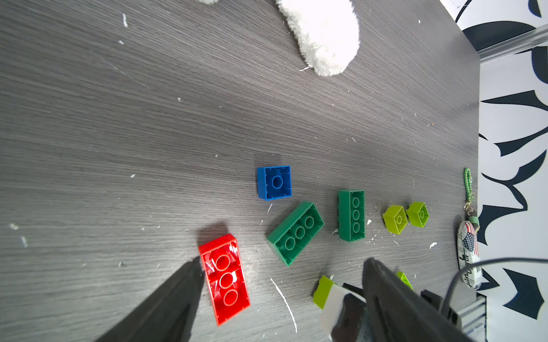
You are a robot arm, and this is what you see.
Depth reading at the point at (465, 33) (cm)? Tell me briefly.
Answer: The camera sees the point at (465, 33) at a depth of 59.1 cm.
Depth reading at the point at (392, 187) (cm)? Tell me briefly.
Answer: The camera sees the point at (392, 187) at a depth of 34.3 cm.
Depth reading at the point at (230, 144) (cm)? Tell me briefly.
Answer: The camera sees the point at (230, 144) at a depth of 19.6 cm.
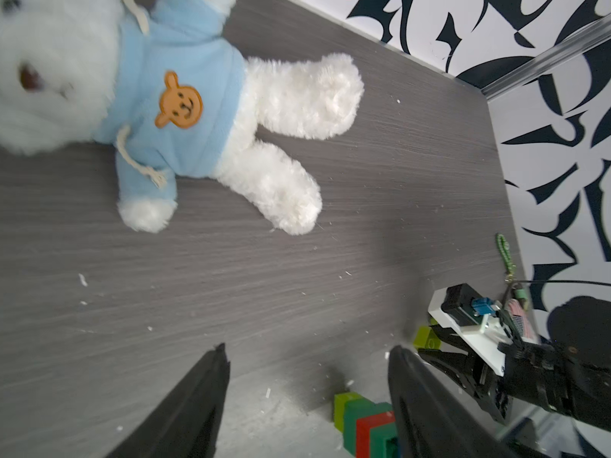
Depth reading at the point at (99, 429) (cm)? Tell me briefly.
Answer: The camera sees the point at (99, 429) at a depth of 21.0 cm.
Depth reading at the point at (487, 272) (cm)? Tell me briefly.
Answer: The camera sees the point at (487, 272) at a depth of 55.8 cm.
Depth reading at the point at (265, 181) (cm)? Tell me briefly.
Answer: The camera sees the point at (265, 181) at a depth of 26.2 cm.
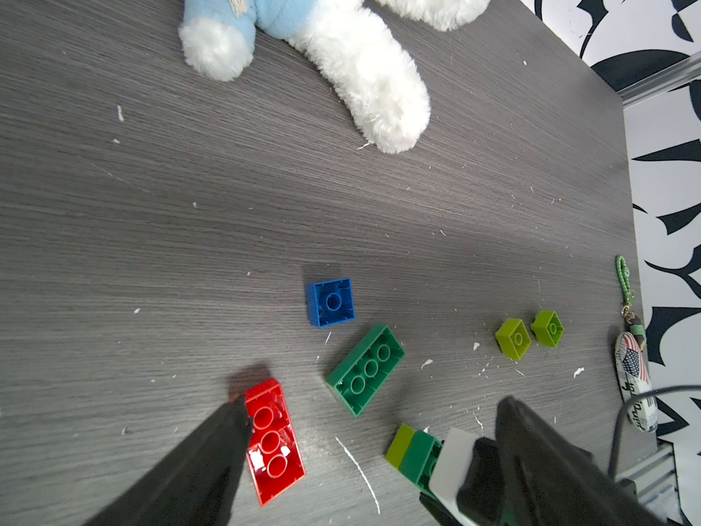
Depth reading at the point at (302, 203) (cm)? Tell me briefly.
Answer: The camera sees the point at (302, 203) at a depth of 24.7 cm.
Depth reading at the point at (353, 224) (cm)? Tell me briefly.
Answer: The camera sees the point at (353, 224) at a depth of 26.9 cm.
Depth reading at the point at (71, 100) (cm)? Tell me briefly.
Answer: The camera sees the point at (71, 100) at a depth of 18.4 cm.
